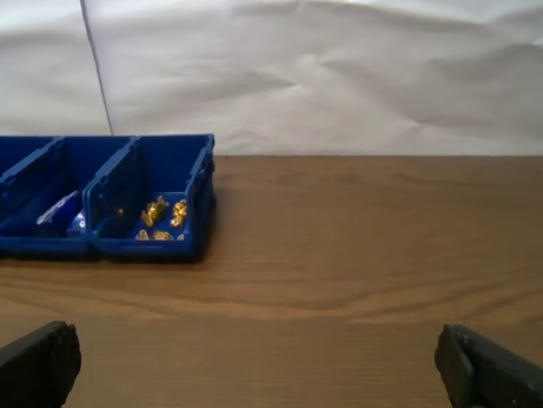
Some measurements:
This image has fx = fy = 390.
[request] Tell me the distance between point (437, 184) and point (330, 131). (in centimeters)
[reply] about 16.8 cm
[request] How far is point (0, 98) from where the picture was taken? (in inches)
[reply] about 22.9 in
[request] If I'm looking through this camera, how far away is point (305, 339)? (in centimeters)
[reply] about 30.1 cm
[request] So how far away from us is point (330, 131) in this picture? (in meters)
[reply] about 0.578 m
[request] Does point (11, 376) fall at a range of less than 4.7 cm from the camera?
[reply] no
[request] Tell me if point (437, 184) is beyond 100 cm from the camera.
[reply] no
